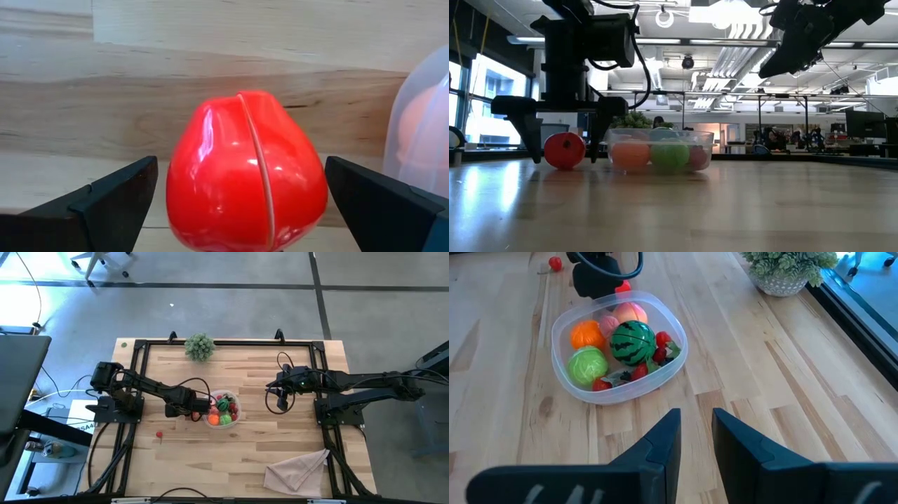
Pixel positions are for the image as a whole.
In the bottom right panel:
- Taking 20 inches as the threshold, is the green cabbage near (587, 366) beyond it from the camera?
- No.
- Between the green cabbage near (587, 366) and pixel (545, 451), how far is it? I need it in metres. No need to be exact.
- 0.11 metres.
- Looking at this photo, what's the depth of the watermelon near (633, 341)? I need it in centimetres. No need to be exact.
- 28 centimetres.
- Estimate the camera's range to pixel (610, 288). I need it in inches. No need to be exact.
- 12 inches.
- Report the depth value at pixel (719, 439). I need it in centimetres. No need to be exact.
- 9 centimetres.
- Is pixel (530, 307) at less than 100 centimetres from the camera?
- Yes.
